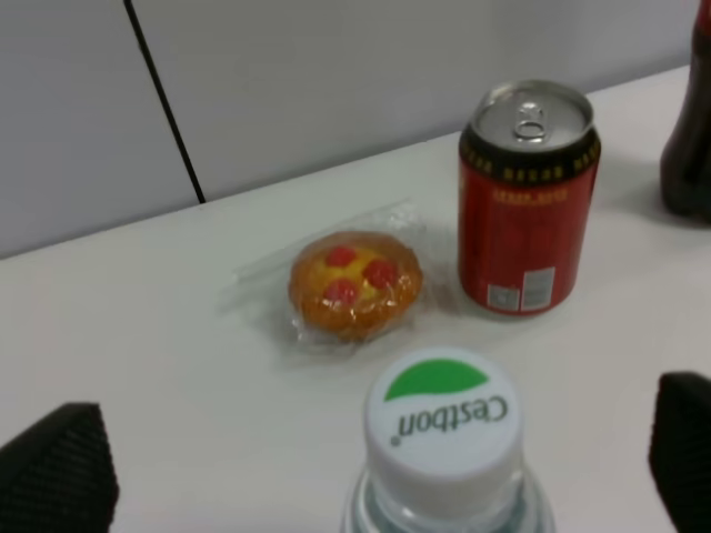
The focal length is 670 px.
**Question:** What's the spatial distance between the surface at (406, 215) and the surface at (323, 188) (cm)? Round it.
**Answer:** roughly 7 centimetres

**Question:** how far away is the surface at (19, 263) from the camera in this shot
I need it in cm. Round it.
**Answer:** roughly 45 centimetres

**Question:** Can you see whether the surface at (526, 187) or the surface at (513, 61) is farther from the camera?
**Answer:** the surface at (513, 61)

